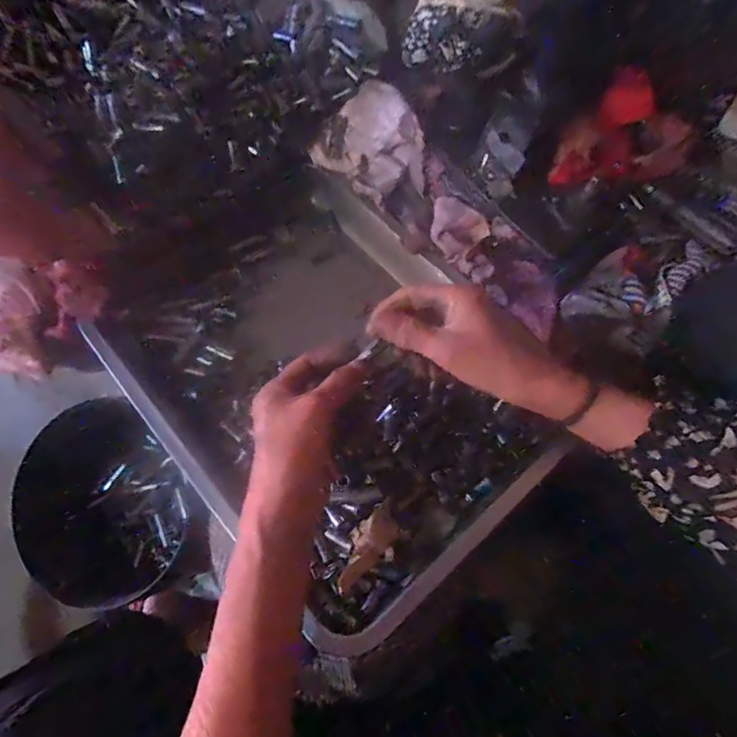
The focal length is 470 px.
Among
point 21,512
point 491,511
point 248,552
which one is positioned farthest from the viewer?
point 21,512

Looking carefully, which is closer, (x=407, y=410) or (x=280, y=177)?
(x=407, y=410)

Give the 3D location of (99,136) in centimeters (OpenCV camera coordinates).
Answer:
(-21.5, -18.5, 37.4)

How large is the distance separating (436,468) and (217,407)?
0.667 feet

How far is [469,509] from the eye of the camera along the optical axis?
14.21 inches

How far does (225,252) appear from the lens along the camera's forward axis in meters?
0.444

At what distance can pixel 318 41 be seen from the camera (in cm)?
44.3

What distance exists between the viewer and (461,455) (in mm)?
375

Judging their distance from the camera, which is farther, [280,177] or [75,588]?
[75,588]

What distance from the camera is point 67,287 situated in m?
0.391

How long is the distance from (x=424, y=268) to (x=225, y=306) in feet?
0.629

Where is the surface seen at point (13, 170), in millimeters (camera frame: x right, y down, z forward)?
(-256, -143, 338)

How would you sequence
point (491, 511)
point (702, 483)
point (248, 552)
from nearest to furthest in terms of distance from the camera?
point (248, 552), point (702, 483), point (491, 511)

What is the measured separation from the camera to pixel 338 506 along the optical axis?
357 mm

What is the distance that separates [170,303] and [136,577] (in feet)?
1.203

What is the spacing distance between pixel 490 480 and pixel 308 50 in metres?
0.420

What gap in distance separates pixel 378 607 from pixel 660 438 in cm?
22.1

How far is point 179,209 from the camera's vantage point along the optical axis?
416mm

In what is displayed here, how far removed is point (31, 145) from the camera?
0.350m

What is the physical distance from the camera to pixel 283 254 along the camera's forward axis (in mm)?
465

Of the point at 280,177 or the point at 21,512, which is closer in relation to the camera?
the point at 280,177

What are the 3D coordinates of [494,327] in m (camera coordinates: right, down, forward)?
(0.081, -0.026, 0.303)

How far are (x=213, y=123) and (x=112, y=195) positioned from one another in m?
0.106
